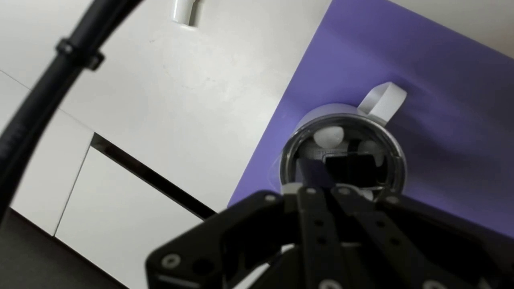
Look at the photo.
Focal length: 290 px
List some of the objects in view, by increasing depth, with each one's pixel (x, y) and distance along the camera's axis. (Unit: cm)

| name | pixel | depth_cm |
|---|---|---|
| white mug | [383, 101] | 20.3 |
| purple mat | [454, 127] | 26.8 |

